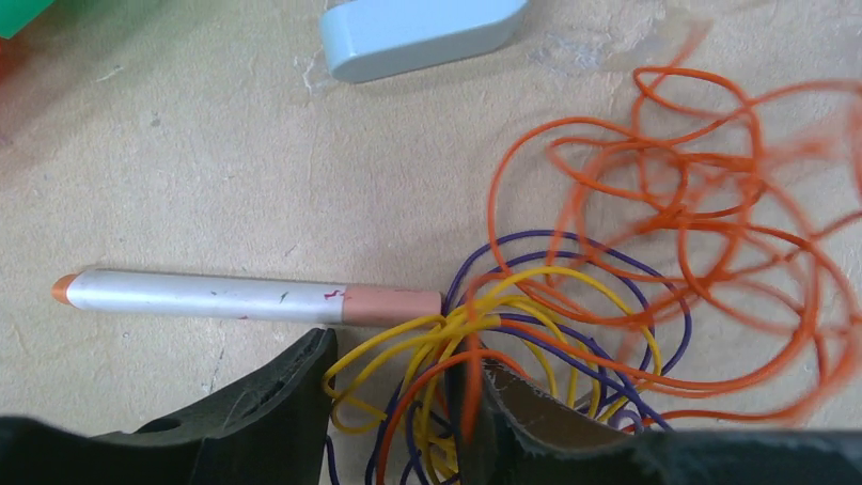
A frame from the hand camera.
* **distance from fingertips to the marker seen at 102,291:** 10 cm
